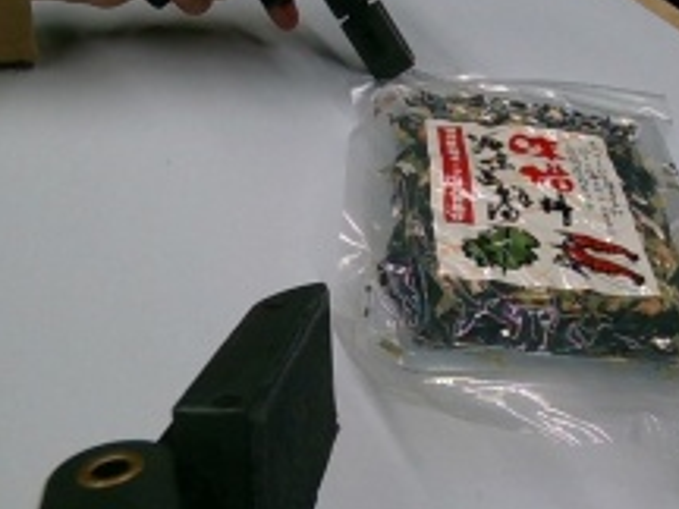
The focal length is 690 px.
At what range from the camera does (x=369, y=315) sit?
0.265 m

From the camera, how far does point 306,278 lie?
0.296 m

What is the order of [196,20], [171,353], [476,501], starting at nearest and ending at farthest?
[476,501], [171,353], [196,20]

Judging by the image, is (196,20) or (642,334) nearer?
(642,334)

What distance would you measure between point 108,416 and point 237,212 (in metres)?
0.112

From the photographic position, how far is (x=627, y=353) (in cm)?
25.6

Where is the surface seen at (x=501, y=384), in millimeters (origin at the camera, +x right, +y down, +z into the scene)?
(63, 51, 258)

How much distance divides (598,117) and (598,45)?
0.119m

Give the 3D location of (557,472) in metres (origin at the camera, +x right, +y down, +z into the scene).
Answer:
(0.078, 0.078, 0.232)

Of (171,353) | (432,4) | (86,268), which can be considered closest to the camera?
(171,353)

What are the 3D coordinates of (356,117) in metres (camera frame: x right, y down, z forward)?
(0.011, -0.075, 0.382)

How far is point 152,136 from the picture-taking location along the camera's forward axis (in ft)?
1.178

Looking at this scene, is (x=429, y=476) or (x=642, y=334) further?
(x=642, y=334)

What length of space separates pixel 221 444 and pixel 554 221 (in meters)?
0.264

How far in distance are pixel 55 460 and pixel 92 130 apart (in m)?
0.181

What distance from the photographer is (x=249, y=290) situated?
11.37 inches

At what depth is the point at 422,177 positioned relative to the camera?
0.321 metres

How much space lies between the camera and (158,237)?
0.309 m

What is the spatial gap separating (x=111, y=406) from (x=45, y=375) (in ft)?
0.092

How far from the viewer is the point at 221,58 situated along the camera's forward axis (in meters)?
0.417

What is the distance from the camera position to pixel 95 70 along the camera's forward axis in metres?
0.397

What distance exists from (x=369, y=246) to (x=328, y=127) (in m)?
0.104
